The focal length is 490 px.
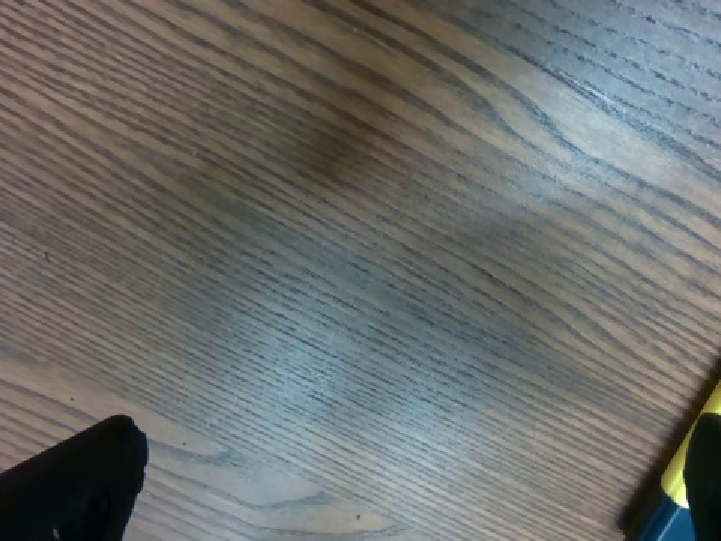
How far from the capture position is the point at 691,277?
0.135 metres

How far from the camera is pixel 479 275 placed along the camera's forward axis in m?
0.146

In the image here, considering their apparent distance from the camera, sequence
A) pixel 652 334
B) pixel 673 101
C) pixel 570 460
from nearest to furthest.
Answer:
pixel 673 101
pixel 652 334
pixel 570 460

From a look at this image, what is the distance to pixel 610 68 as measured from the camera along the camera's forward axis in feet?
0.396

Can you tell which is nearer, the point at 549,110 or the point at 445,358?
the point at 549,110

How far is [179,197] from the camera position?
15.5 cm

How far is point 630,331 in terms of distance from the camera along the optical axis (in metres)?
0.144

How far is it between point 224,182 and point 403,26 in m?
0.068

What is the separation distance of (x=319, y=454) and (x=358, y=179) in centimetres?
10.2

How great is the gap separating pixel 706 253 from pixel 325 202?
11.2 cm

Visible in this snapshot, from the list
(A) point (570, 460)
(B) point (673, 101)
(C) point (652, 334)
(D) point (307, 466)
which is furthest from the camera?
(D) point (307, 466)

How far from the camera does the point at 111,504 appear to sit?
89 millimetres

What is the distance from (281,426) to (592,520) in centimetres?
11.9

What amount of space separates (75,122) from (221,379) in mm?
93

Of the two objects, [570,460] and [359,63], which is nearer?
[359,63]

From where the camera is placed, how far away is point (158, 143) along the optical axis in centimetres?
15.0

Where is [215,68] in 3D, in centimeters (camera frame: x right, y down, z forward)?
(-4.0, -5.6, 13.9)

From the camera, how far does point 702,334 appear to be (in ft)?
0.459

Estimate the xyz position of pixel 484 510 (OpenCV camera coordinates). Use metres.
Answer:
(0.046, 0.089, 0.177)

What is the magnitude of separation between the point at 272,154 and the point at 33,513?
102mm

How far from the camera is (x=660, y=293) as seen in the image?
0.453 ft

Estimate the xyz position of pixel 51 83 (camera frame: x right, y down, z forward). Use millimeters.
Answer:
(-90, -55, 149)
